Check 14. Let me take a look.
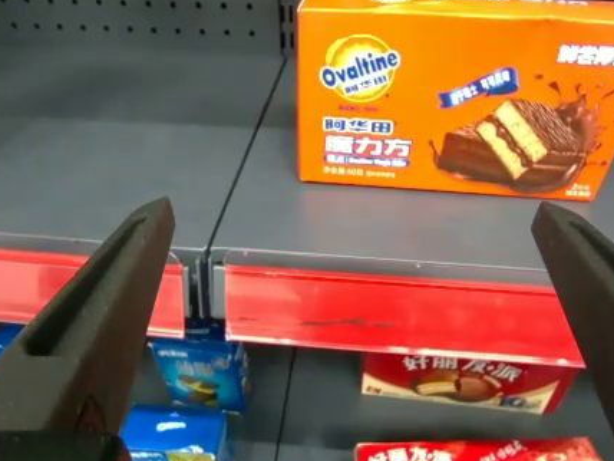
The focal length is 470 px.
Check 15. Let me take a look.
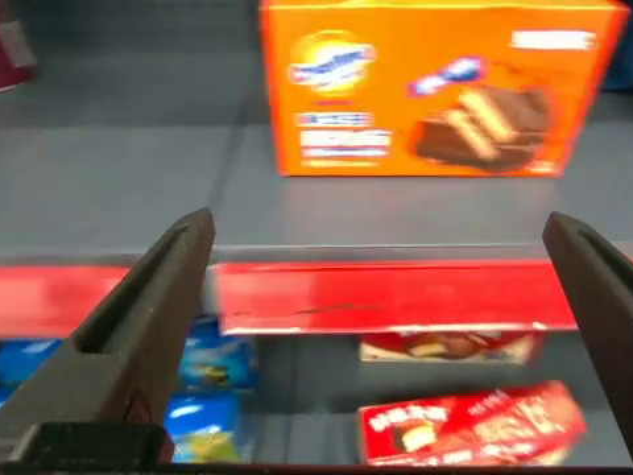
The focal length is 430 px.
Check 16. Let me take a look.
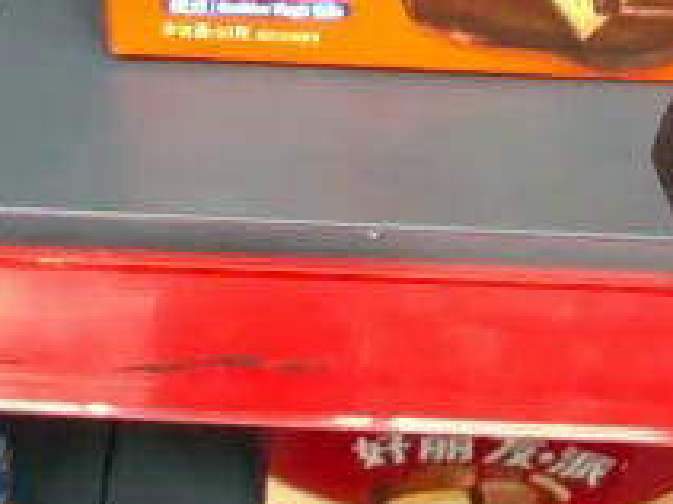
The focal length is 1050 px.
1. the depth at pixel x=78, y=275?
Approximately 23.6 cm
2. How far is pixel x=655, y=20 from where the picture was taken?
Approximately 27.8 cm
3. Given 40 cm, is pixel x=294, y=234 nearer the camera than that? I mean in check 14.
Yes
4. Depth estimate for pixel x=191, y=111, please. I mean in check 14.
Approximately 36.6 cm
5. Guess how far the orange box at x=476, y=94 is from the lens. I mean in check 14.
Approximately 24.0 cm
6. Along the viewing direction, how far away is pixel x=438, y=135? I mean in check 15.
Approximately 24.9 cm
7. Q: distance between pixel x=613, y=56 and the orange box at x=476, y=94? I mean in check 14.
Approximately 6.4 cm
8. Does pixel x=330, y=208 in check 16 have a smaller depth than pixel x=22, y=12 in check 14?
Yes
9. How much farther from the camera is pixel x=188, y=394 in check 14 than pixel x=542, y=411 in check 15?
14.1 cm
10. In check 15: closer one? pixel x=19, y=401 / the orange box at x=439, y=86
Pixel x=19, y=401
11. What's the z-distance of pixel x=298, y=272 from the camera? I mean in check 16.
Approximately 23.9 cm
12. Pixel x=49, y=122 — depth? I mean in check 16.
Approximately 25.8 cm
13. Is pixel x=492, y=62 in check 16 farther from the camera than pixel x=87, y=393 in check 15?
Yes
